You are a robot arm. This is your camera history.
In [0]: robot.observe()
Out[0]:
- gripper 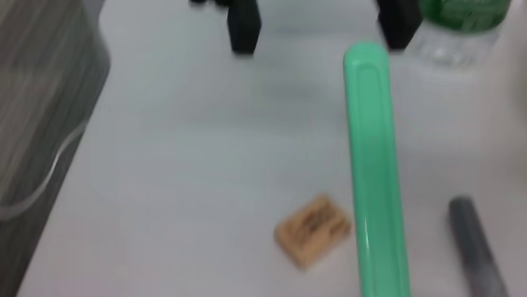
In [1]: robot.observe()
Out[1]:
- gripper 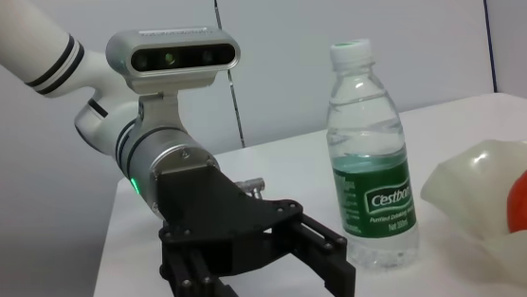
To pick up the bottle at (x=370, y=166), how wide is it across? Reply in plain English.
Measured across, the bottle at (x=370, y=166) comes to 5.9cm.
